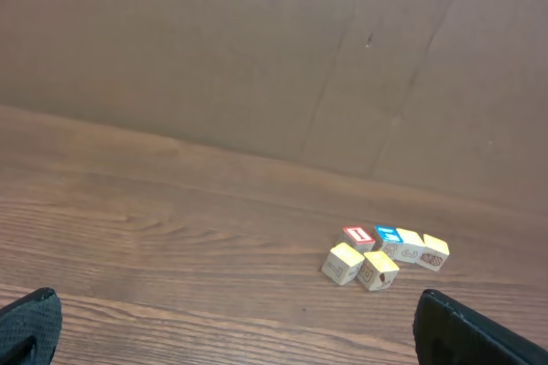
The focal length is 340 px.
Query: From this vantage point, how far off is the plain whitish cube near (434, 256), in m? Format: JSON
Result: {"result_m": 0.421}
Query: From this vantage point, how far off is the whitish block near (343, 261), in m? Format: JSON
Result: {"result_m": 0.359}
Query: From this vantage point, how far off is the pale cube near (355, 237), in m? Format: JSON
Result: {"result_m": 0.398}
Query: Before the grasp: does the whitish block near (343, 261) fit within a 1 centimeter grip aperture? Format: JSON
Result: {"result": false}
